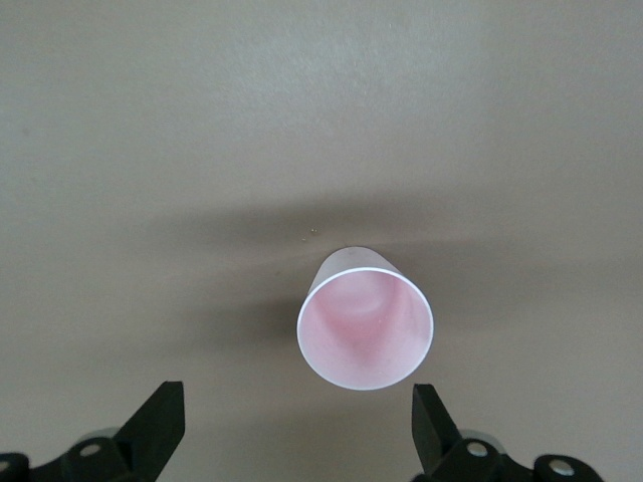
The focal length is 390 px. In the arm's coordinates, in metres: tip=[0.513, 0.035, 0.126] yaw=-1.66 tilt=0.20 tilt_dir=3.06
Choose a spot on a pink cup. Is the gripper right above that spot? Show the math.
Pink cup: at (365, 325)
Spot straight below the gripper: (306, 319)
Offset right in the image ≈ 0.040 m
Offset up in the image ≈ -0.034 m
Image right, in the arm's axes = (cos(yaw), sin(yaw)) = (cos(-1.66), sin(-1.66)) = (-0.089, -0.996)
Image up, in the arm's axes = (-sin(yaw), cos(yaw)) = (0.996, -0.089)
Move = offset right * image right + offset up * image up = 0.040 * (-0.089, -0.996) + (-0.034) * (0.996, -0.089) = (-0.037, -0.037) m
Target = tip + move = (0.513, 0.035) + (-0.037, -0.037) = (0.476, -0.002) m
Distance to move = sqrt((-0.037)^2 + (-0.037)^2) = 0.052 m
Lined up (within 0.02 m)? 0.052 >= 0.02, so no
